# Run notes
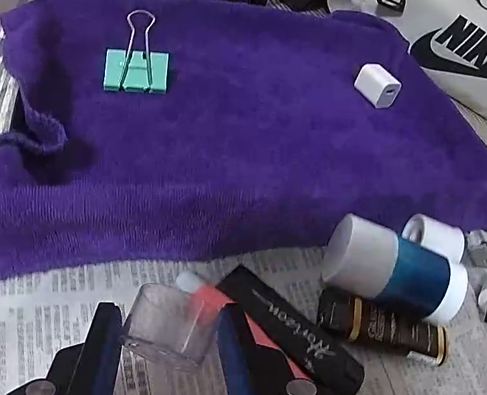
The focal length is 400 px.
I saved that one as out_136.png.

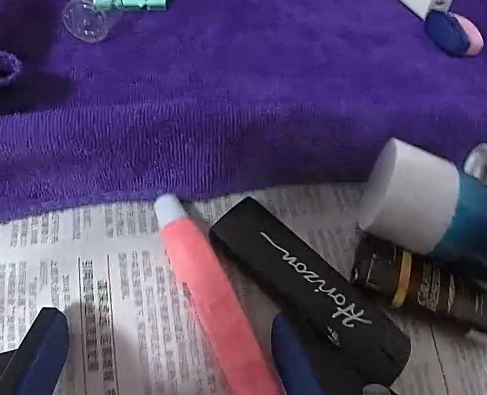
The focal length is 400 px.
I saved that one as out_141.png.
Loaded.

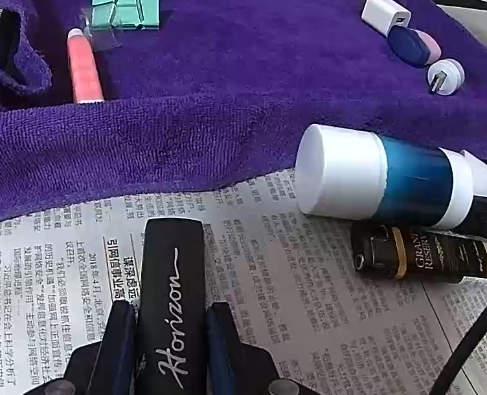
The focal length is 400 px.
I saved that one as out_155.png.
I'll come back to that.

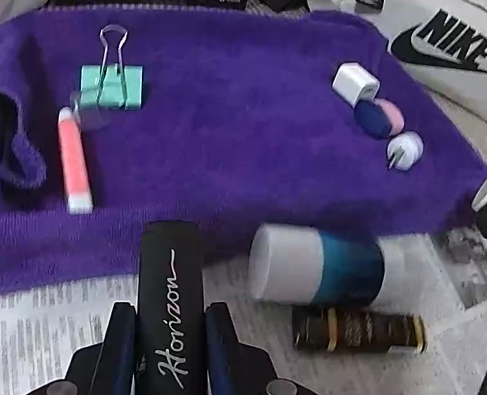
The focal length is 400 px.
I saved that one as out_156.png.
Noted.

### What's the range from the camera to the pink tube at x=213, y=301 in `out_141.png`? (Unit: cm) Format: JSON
{"value_cm": 11.6}

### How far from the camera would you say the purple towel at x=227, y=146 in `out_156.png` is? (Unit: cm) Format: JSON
{"value_cm": 25.4}

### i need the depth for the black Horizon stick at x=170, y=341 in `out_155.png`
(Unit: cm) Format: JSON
{"value_cm": 10.8}

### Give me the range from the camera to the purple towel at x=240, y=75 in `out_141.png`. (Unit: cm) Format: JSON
{"value_cm": 18.0}

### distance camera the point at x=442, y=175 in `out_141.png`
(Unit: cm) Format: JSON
{"value_cm": 12.6}

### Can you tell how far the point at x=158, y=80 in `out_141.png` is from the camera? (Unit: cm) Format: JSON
{"value_cm": 17.1}

